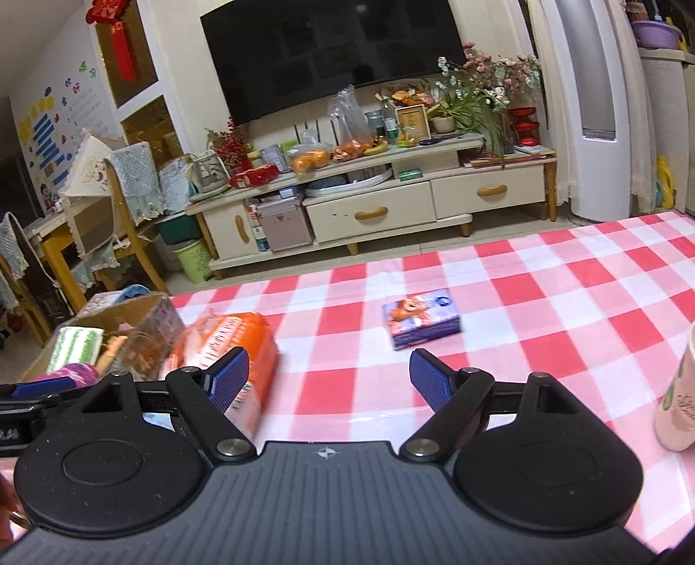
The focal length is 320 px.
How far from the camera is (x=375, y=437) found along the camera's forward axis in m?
0.224

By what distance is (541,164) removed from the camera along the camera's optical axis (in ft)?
3.538

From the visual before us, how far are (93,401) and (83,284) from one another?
1.935m

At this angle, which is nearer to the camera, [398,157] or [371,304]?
[371,304]

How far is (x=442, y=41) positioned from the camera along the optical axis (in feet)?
3.588

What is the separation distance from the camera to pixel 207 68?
1341 millimetres

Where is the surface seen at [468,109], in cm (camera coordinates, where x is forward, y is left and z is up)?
(116.7, -59.5, 70.5)

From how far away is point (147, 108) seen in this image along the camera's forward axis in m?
1.484

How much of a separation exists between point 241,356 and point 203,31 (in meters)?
1.757

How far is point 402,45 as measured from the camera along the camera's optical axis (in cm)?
114.1

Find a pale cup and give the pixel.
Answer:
(677,404)

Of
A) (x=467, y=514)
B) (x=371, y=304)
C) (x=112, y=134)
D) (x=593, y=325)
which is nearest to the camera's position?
(x=467, y=514)

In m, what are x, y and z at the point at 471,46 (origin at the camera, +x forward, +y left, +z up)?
(1.082, -0.640, 1.023)

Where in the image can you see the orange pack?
[236, 343]

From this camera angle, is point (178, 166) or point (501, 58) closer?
point (501, 58)

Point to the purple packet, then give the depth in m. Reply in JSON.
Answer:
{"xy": [420, 318], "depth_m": 0.293}

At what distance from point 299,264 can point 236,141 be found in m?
0.702

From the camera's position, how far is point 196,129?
152.5 centimetres

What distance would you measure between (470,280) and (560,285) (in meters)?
0.112

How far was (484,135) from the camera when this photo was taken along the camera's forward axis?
111.5cm
